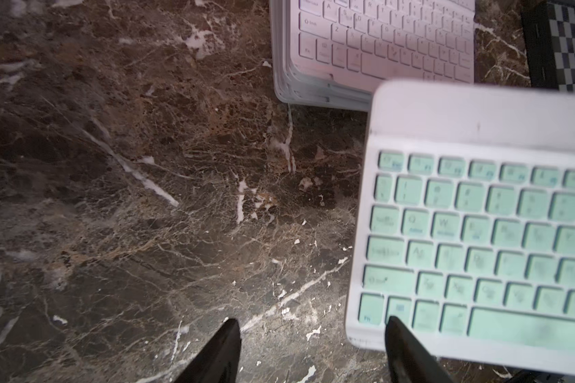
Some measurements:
[request] The green keypad at x=502, y=197, left or right of the fingertips, and how much? (Unit: millimetres) Answer in a sentence.
[reply] With respect to the gripper tips, the lateral displacement of the green keypad at x=502, y=197 is 107 mm right.
[request] According to the camera on the gripper, do we move up or down to point at the mint-green keypad at x=470, y=197? Answer in a sentence.
[reply] To point right at the mint-green keypad at x=470, y=197, the image-frame shift for the gripper is up.
[request] What direction, left or right, puts the gripper in line with the mint-green keypad at x=470, y=197? Answer in a sentence.
[reply] In the photo, the mint-green keypad at x=470, y=197 is found to the right of the gripper.
[request] how far up or down should you move the gripper, in its own frame, to line up on the green keypad at x=502, y=197? (Unit: millimetres) Answer in a sentence.
[reply] In end-effector coordinates, the vertical delta from the gripper's pointing axis to the green keypad at x=502, y=197 is 31 mm up.
